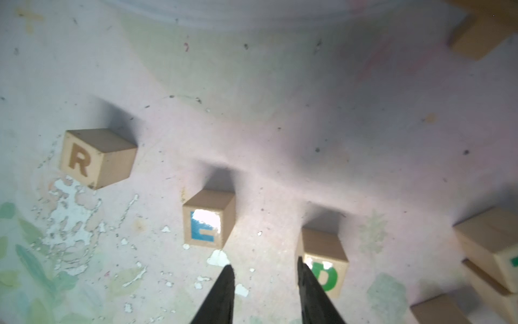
the wooden block at (x=98, y=154) L/R of the fingertips: left
wrist-cam vertical offset from the gripper axis to the wooden block at (x=98, y=154): up by 4.0 cm
